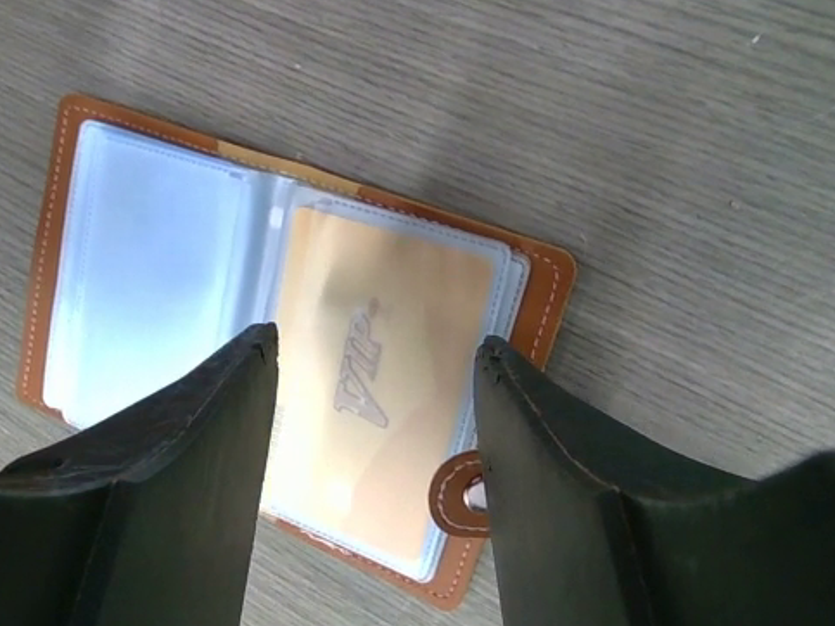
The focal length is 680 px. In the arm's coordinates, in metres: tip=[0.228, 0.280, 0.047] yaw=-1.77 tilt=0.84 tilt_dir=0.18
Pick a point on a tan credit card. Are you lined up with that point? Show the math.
Tan credit card: pixel (379, 306)
Spot straight below the gripper: (407, 330)
Error right in the image: about -0.007 m
Error up in the image: about 0.006 m
Image right, in the arm's axes = (cos(yaw), sin(yaw)) = (cos(-1.77), sin(-1.77)) = (-0.198, -0.980)
Image up, in the arm's axes = (-sin(yaw), cos(yaw)) = (0.980, -0.198)
Move = error right * image right + error up * image up = -0.007 * (-0.198, -0.980) + 0.006 * (0.980, -0.198) = (0.007, 0.006) m
Target = tip + move = (0.228, 0.280) + (0.007, 0.006) = (0.235, 0.286) m
Length of the move = sqrt(0.007^2 + 0.006^2) = 0.009 m
Lined up (within 0.02 m)? 0.009 < 0.02, so yes
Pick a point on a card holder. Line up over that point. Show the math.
Card holder: pixel (180, 237)
Spot straight below the gripper: (407, 330)
Error right in the image: about -0.067 m
Error up in the image: about 0.021 m
Image right, in the arm's axes = (cos(yaw), sin(yaw)) = (cos(-1.77), sin(-1.77)) = (-0.198, -0.980)
Image up, in the arm's axes = (-sin(yaw), cos(yaw)) = (0.980, -0.198)
Move = error right * image right + error up * image up = -0.067 * (-0.198, -0.980) + 0.021 * (0.980, -0.198) = (0.034, 0.062) m
Target = tip + move = (0.228, 0.280) + (0.034, 0.062) = (0.262, 0.342) m
Length of the move = sqrt(0.034^2 + 0.062^2) = 0.071 m
Lined up to begin with (within 0.02 m)? 0.071 >= 0.02, so no
